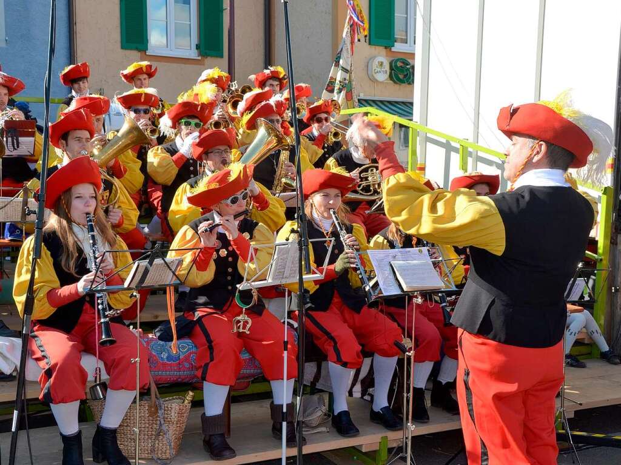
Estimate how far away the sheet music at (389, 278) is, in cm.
365.2
